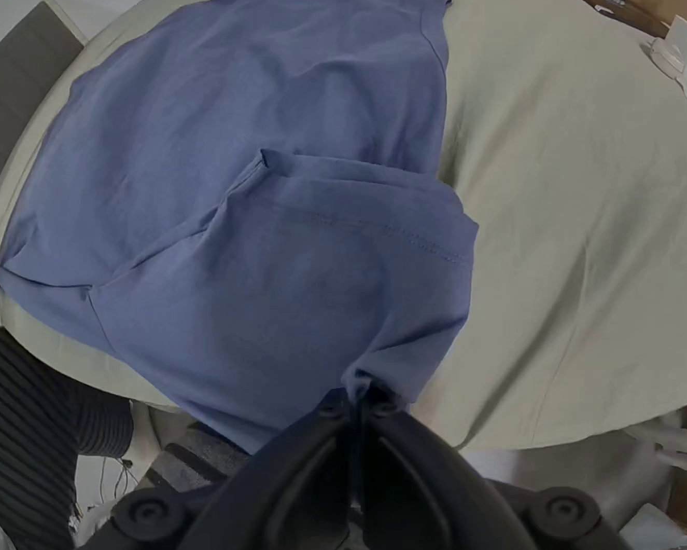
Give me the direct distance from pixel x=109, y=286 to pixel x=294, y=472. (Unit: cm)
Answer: 19.0 cm
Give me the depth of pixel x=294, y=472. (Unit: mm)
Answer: 62 mm
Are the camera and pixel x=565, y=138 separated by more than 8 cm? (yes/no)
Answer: yes
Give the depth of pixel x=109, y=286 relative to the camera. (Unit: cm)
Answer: 16.6 cm
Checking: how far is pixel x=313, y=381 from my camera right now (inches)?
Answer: 5.3 in
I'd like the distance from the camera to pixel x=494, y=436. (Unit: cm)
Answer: 11.6 cm
